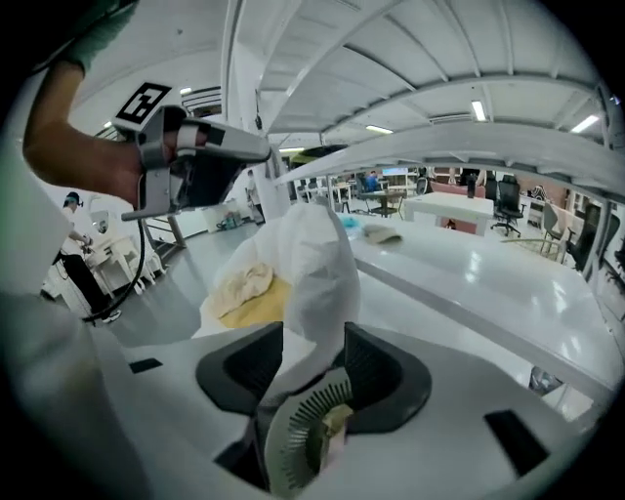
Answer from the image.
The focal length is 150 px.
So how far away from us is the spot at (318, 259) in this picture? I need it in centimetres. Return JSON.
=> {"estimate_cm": 39.4}
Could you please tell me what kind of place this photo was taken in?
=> A large indoor workspace
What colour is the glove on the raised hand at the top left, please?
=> Pale green
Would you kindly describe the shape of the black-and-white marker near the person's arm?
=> The marker is a flat square.
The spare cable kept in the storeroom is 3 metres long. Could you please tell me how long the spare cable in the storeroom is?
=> The spare cable in the storeroom is 3 metres long.
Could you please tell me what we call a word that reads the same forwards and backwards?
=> A word that reads the same forwards and backwards is called a palindrome.
